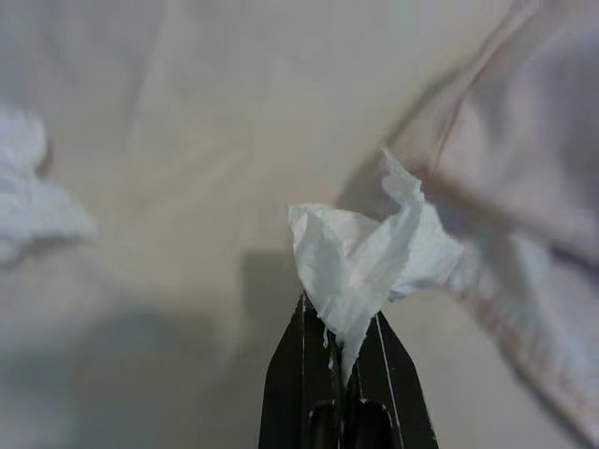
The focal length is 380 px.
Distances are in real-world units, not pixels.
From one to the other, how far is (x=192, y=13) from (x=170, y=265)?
0.178 m

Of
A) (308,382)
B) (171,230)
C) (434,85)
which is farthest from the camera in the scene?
(434,85)

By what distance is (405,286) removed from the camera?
10.5cm

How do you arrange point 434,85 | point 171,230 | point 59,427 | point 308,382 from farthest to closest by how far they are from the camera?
point 434,85
point 171,230
point 59,427
point 308,382

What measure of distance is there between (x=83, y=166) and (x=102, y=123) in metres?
0.029

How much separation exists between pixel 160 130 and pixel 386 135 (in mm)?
102

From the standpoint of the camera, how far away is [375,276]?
0.274 ft

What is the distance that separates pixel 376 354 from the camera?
0.073 meters

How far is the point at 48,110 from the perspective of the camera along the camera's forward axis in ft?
0.606

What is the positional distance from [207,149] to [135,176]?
1.27 inches

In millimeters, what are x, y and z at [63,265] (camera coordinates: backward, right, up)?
(-136, -86, -15)

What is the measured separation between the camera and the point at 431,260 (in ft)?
0.341

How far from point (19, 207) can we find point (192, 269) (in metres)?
0.070

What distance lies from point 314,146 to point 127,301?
9.6cm

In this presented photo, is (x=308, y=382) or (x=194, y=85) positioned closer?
(x=308, y=382)

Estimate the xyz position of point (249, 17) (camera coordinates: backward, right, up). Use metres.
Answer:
(-0.234, -0.033, 0.126)

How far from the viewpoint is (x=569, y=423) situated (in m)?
0.105

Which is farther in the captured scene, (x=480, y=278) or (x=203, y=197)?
(x=203, y=197)

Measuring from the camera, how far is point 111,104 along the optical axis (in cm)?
18.9

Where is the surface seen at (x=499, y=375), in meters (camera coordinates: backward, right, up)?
(-0.112, 0.057, -0.045)

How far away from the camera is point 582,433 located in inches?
4.09

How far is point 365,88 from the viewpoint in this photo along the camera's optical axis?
192 millimetres
